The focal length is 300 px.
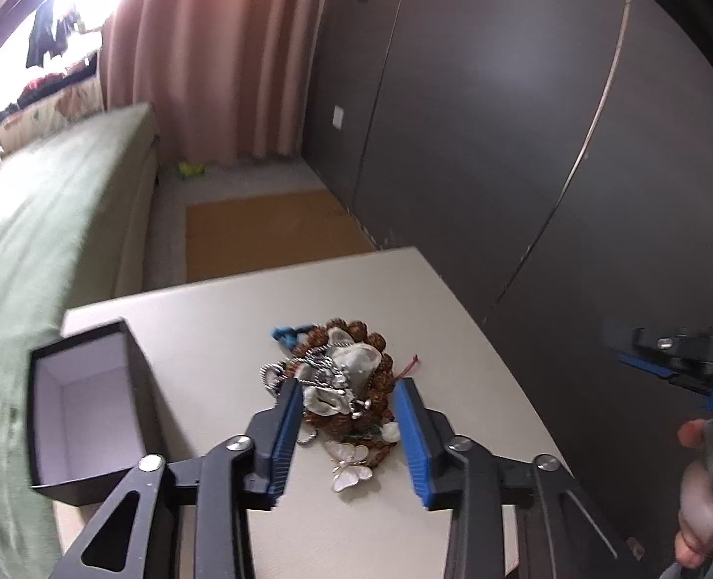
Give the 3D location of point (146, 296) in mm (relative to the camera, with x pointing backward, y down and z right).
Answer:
(-260, 4, -217)

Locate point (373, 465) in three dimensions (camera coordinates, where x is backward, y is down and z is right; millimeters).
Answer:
(-195, 129, 13)

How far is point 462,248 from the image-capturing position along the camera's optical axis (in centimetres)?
74.6

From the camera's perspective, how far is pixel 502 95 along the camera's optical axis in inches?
20.23

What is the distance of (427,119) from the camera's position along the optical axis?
74.2 cm

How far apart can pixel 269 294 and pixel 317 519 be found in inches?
8.34

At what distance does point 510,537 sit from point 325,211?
4.073 ft

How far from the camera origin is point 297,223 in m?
1.15

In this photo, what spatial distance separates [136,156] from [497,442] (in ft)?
3.62

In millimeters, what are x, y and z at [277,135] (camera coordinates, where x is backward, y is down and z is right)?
(-1422, -827, -411)

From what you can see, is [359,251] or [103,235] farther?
[359,251]

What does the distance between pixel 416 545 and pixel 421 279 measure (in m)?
0.28

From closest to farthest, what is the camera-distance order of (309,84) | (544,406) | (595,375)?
(595,375), (544,406), (309,84)

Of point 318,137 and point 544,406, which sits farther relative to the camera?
point 318,137

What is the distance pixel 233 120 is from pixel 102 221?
42.25 inches

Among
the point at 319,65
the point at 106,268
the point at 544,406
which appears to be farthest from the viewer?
the point at 319,65

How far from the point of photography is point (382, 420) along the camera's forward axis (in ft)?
0.70

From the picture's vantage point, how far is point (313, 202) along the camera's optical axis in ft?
4.20

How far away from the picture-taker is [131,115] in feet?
2.57

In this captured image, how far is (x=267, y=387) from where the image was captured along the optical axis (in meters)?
0.22

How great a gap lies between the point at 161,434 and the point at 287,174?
1.48 m

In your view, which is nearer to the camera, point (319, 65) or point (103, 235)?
point (103, 235)

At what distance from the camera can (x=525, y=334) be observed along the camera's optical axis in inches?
23.87
